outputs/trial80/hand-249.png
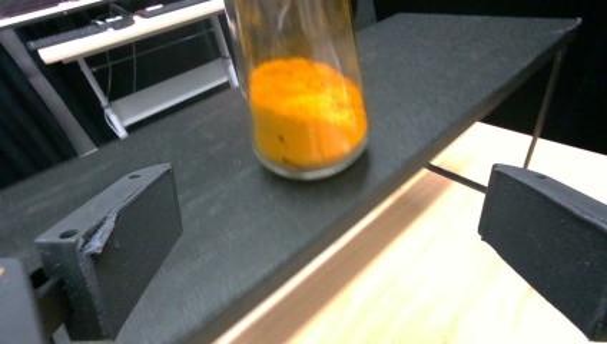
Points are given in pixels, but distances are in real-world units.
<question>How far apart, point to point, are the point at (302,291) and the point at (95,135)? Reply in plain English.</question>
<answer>The 3D distance between the point at (302,291) and the point at (95,135) comes to 181.6 centimeters.</answer>
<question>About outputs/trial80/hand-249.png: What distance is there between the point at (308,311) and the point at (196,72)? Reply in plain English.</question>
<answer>Measured in 3D, the distance from the point at (308,311) to the point at (196,72) is 170.1 centimeters.</answer>
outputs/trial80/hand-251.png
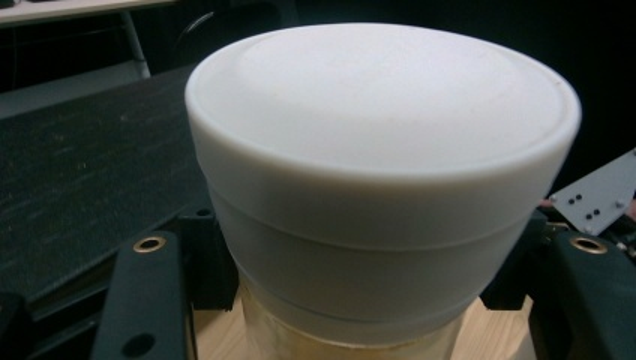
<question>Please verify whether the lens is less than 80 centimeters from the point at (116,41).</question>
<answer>no</answer>
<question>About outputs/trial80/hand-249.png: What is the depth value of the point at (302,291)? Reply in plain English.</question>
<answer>The point at (302,291) sits 29.7 centimeters from the camera.</answer>
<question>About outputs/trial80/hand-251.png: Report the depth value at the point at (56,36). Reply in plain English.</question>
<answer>The range from the camera to the point at (56,36) is 142.4 centimeters.</answer>
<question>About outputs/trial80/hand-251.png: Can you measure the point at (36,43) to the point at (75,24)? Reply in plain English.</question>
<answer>The real-world distance between the point at (36,43) and the point at (75,24) is approximately 17.2 centimeters.</answer>
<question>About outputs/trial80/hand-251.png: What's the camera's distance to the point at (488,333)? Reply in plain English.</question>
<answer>The z-distance from the camera to the point at (488,333) is 29.3 centimeters.</answer>
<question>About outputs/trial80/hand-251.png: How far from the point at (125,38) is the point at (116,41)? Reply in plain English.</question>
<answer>The distance of the point at (116,41) from the point at (125,38) is about 4.4 centimeters.</answer>
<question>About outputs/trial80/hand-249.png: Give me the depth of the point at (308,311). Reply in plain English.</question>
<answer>The point at (308,311) lies at roughly 28.0 centimeters from the camera.</answer>
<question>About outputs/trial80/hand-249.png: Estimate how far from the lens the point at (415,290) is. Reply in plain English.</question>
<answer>Along the camera's viewing axis, the point at (415,290) is 28.0 centimeters out.</answer>
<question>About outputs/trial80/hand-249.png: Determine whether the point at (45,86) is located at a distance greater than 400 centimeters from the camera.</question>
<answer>no</answer>
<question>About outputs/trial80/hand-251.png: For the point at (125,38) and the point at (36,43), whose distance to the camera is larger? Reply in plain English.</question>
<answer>Of the two, the point at (125,38) and the point at (36,43), the farther is the point at (125,38).</answer>
